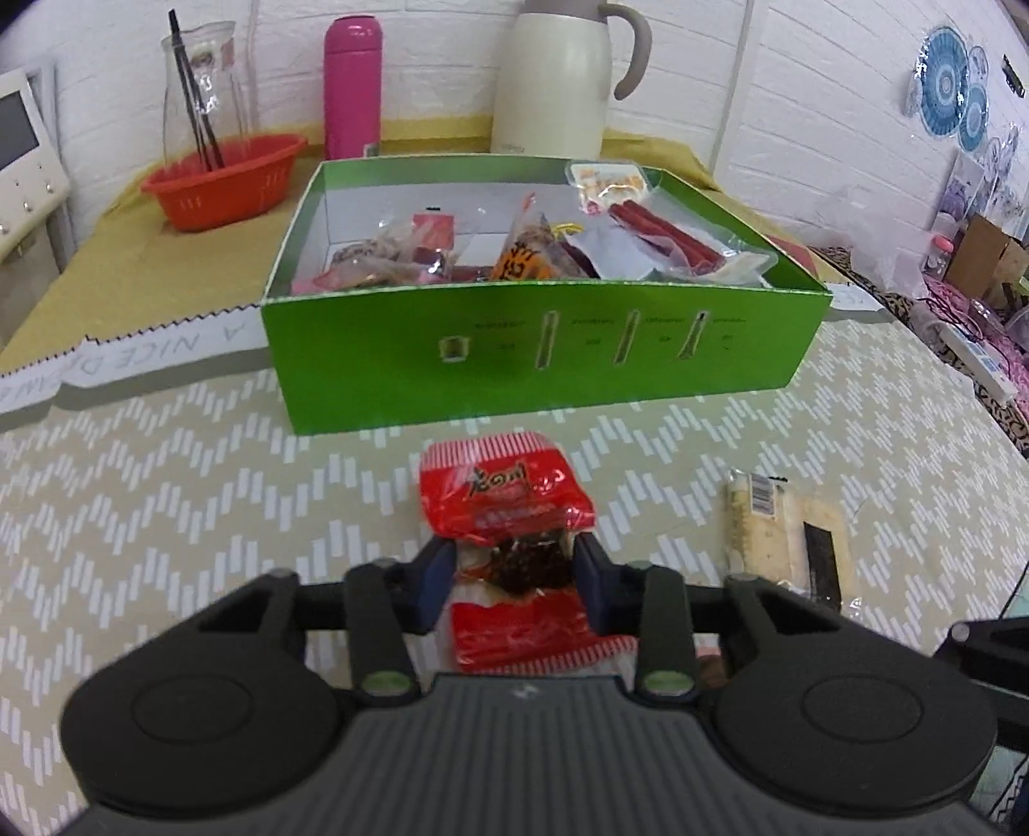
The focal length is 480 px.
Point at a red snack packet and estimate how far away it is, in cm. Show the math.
Location: (508, 501)
Edges: (420, 501), (577, 479)
Span in the image = √((577 − 420)² + (501 − 479)²) = 159 px
Real span ≈ 5.3 cm
Distance = focal length × real span / span in the image = 480 × 5.3 / 159 = 16.0 cm
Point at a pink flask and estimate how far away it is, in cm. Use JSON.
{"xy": [353, 83], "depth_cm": 36.7}
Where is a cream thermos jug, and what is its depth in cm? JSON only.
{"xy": [559, 77], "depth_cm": 40.3}
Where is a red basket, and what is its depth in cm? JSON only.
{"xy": [225, 177], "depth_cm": 31.2}
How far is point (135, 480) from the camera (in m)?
0.16
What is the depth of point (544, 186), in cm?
34.0
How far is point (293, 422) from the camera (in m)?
0.19
